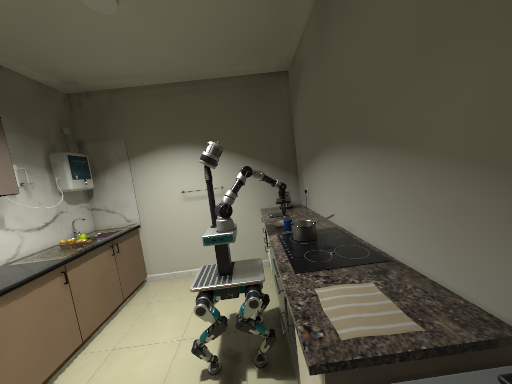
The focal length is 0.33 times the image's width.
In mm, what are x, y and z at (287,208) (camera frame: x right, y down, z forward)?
(410, 215, 2421)

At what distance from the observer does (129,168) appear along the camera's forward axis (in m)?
2.561

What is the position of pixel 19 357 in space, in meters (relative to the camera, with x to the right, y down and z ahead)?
(-1.564, 1.094, 1.230)

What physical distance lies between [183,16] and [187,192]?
185.8cm

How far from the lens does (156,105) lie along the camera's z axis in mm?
2502

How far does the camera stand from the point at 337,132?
1.400m

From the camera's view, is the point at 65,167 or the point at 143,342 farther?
the point at 65,167

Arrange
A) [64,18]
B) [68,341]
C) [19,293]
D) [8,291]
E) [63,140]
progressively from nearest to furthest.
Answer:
[8,291]
[19,293]
[64,18]
[68,341]
[63,140]

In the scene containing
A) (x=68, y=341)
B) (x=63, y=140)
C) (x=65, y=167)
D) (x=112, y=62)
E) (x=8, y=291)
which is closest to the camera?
(x=8, y=291)

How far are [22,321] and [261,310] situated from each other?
5.637ft

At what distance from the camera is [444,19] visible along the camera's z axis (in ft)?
2.004

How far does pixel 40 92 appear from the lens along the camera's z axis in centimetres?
213.2

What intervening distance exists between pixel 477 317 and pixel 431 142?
58.8 cm

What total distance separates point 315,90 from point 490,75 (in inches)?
52.90

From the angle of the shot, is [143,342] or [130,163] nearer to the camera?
[143,342]

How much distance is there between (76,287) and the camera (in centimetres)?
166.2

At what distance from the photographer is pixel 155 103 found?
2.499 metres

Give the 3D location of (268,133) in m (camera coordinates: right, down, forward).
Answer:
(0.174, -0.816, 2.593)

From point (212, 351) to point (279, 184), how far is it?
1.480 m

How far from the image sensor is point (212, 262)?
9.011ft

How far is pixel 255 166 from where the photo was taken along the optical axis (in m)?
2.631

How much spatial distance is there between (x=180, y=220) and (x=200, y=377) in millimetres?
1761

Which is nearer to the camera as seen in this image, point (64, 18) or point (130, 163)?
point (64, 18)
